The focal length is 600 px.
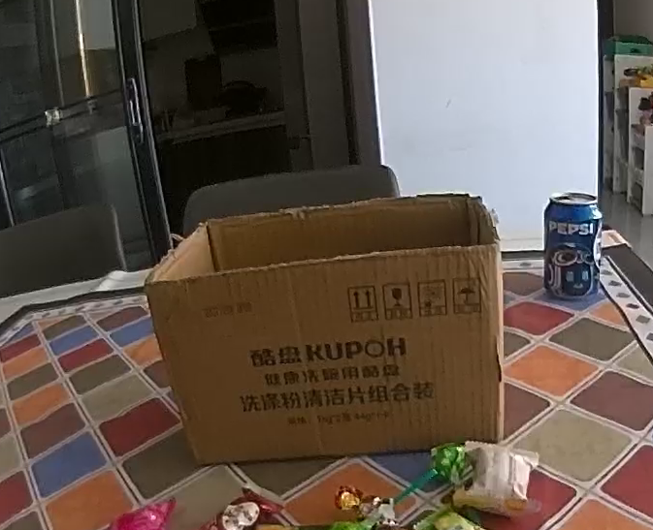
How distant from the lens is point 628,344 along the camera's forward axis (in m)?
0.501

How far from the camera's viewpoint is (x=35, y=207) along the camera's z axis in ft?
6.632

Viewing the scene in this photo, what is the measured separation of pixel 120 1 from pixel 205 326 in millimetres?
1700

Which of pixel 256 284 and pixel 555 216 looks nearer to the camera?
pixel 256 284

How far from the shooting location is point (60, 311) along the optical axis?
2.917 feet

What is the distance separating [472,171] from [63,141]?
1354mm

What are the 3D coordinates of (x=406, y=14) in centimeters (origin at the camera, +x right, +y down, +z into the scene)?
(17.5, -67.7, 149.3)

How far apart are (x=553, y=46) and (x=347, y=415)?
139.2 centimetres

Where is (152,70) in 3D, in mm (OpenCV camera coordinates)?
(-1191, -1333, 3768)

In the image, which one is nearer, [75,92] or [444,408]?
[444,408]

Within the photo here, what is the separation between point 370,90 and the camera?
157.1 centimetres

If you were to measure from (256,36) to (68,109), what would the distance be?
2.010 m

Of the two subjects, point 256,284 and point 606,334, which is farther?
point 606,334

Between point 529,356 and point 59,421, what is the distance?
45.9 cm

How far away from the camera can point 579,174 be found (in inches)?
61.36

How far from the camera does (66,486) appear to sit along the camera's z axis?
44.0 centimetres

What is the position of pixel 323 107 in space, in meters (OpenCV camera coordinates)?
(-0.024, -0.487, 1.806)

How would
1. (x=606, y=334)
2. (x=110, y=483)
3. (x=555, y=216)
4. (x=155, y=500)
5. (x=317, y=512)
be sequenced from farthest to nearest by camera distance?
(x=555, y=216) > (x=606, y=334) > (x=110, y=483) > (x=155, y=500) > (x=317, y=512)

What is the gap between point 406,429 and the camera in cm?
39.6

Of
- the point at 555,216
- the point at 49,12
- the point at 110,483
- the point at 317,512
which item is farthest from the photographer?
the point at 49,12

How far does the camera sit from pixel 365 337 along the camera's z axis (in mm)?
373

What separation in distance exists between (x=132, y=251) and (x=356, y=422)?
5.750 feet

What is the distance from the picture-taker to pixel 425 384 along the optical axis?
0.380 metres
